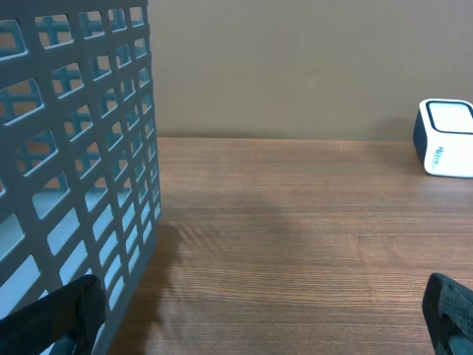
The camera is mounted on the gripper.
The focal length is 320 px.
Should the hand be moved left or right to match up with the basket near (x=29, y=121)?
Left, no doubt.

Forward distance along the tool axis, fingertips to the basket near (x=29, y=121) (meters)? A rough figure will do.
The basket near (x=29, y=121) is 0.06 meters ahead.

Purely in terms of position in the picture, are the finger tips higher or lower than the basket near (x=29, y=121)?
In the picture, the finger tips appear lower than the basket near (x=29, y=121).

